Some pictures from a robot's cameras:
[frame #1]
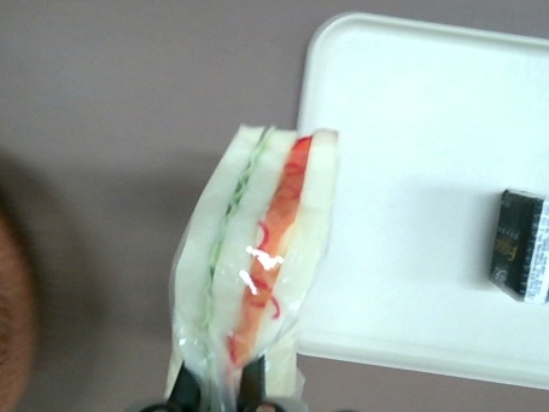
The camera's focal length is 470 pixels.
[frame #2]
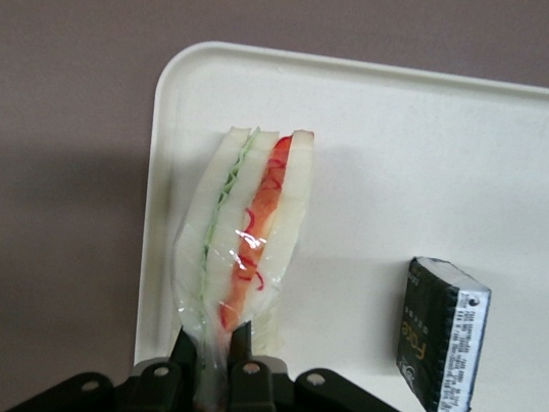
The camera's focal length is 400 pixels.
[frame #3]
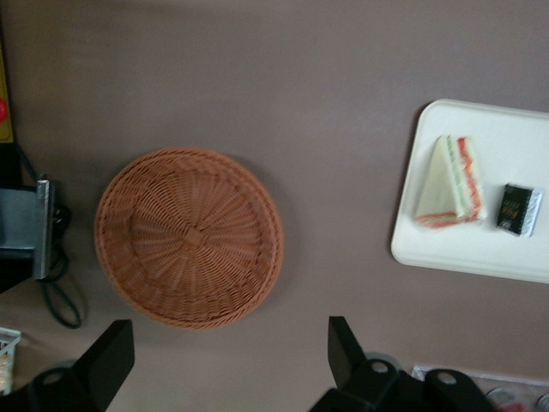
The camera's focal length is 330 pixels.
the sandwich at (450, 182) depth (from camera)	52.0 cm
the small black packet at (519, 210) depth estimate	49.8 cm
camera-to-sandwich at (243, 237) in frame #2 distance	14.5 cm
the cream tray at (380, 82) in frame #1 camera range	35.8 cm
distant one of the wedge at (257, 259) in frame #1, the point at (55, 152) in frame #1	The point at (55, 152) in frame #1
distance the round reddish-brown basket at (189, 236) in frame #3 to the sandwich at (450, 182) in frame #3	42.9 cm
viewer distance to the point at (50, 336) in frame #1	40.5 cm
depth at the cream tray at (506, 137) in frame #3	51.5 cm
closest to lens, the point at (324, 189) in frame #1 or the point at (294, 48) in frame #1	The point at (324, 189) in frame #1
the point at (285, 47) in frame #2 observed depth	23.2 cm
